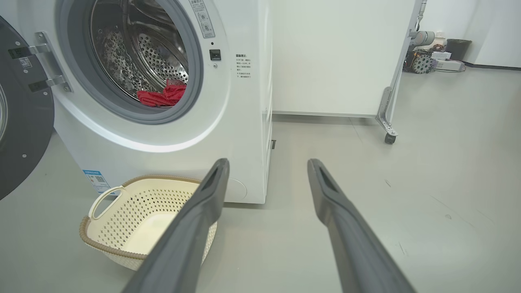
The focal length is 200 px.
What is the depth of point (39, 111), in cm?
40.7
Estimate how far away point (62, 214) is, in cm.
61.4
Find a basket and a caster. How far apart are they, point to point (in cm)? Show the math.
Basket: at (123, 232), depth: about 51.9 cm
Caster: at (389, 138), depth: about 90.7 cm
Difference across the image: about 98.7 cm
Depth difference = 90.7 - 51.9 = 38.8 cm
Straight-line distance = sqrt(difference across the image^2 + depth difference^2) = sqrt(98.7^2 + 38.8^2) = 106.1 cm
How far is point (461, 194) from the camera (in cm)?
64.8
